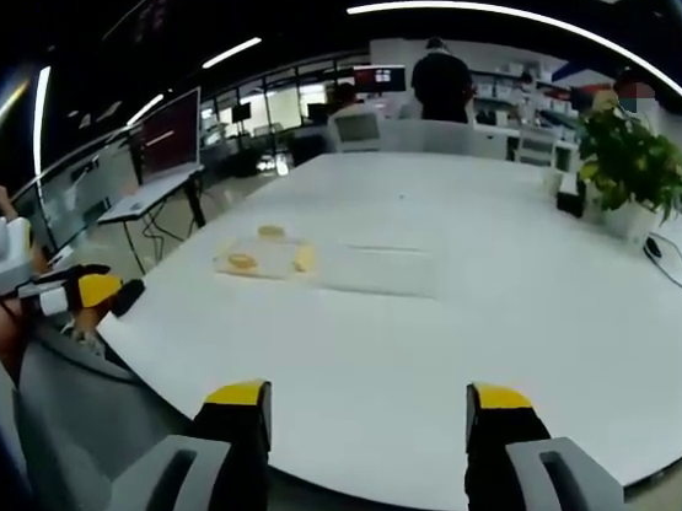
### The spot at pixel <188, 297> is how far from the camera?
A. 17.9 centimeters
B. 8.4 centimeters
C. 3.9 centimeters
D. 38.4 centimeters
D

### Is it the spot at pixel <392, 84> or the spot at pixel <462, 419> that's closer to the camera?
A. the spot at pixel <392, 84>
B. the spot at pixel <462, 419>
B

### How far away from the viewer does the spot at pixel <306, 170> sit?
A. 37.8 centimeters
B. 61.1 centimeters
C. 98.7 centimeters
C

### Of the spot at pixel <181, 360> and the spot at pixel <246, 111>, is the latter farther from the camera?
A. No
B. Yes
B

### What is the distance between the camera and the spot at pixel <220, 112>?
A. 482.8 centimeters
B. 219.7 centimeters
A

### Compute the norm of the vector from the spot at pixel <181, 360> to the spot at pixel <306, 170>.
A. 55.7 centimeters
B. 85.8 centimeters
B

